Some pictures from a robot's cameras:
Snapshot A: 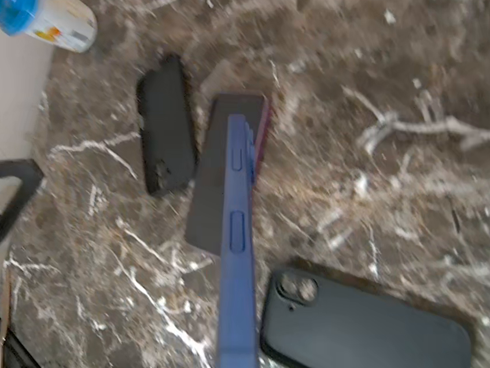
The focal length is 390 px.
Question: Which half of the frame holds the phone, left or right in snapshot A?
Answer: Right

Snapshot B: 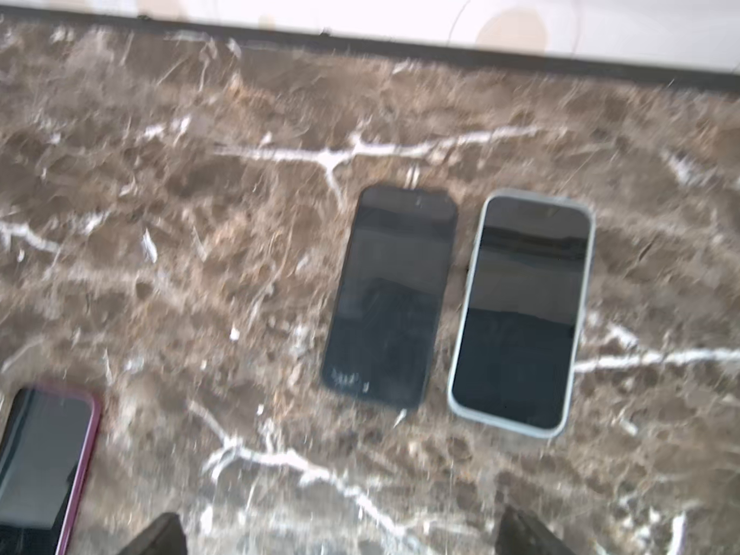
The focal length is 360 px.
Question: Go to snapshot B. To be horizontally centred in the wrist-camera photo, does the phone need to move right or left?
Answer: Left

